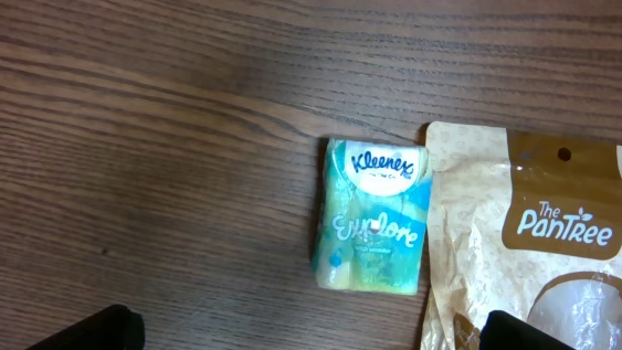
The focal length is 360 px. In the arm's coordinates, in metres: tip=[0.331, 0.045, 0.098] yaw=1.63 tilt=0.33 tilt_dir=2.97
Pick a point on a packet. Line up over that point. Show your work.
Packet: pixel (544, 224)
Spot straight below the gripper: (292, 235)
Gap right in the picture ≈ 0.130 m
Gap up in the picture ≈ 0.009 m
Picture right, in the arm's axes = (cos(yaw), sin(yaw)) = (cos(1.63), sin(1.63)) = (-0.059, 0.998)
Picture up, in the arm's axes = (-sin(yaw), cos(yaw)) = (-0.998, -0.059)
Move = gap right × picture right + gap up × picture up = 0.130 × (-0.059, 0.998) + 0.009 × (-0.998, -0.059) = (-0.017, 0.129) m
New position = tip + move = (0.331, 0.045) + (-0.017, 0.129) = (0.314, 0.174) m
Length of the move = √((-0.017)² + 0.129²) = 0.130 m
Already lined up (within 0.02 m)? 0.130 ≥ 0.02, so no
